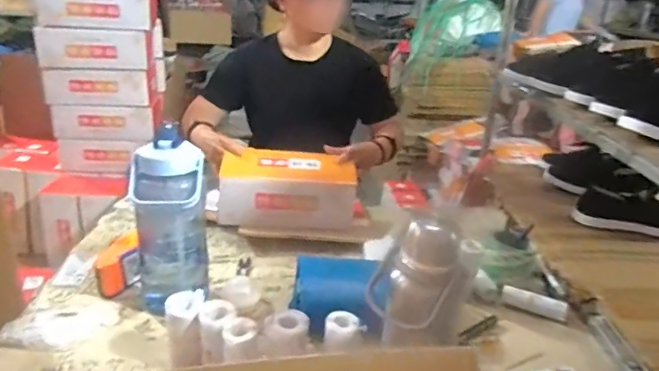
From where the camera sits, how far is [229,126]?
1431 millimetres

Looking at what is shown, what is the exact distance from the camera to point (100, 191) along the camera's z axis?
1.391 m

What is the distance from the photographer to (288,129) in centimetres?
148.5

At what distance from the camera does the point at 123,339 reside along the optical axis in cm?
72.8

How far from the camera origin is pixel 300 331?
0.636 metres

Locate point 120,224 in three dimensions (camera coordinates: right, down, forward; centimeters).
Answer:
(-46.8, 8.7, 108.3)

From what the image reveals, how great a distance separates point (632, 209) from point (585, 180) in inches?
8.52

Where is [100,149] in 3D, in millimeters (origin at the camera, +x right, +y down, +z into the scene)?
(-714, -113, 1502)

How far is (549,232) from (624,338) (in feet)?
1.299

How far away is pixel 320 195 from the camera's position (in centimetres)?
109.0

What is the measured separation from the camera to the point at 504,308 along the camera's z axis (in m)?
0.894

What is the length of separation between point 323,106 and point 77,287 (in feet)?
2.866

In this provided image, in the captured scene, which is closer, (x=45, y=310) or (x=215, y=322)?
(x=215, y=322)

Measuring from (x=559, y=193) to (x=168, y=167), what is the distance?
1.052 metres

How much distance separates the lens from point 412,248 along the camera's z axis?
2.053 feet

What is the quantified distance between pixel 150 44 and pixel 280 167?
28.26 inches

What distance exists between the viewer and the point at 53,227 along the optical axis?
1427 millimetres

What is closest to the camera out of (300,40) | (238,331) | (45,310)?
(238,331)

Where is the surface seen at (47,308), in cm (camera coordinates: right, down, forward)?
(-46.1, 20.0, 78.8)

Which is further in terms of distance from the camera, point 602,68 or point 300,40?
point 300,40

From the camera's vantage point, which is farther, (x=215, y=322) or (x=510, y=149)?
(x=510, y=149)

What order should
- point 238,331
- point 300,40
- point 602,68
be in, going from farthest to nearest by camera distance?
point 300,40 → point 602,68 → point 238,331

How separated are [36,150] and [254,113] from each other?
79.7cm
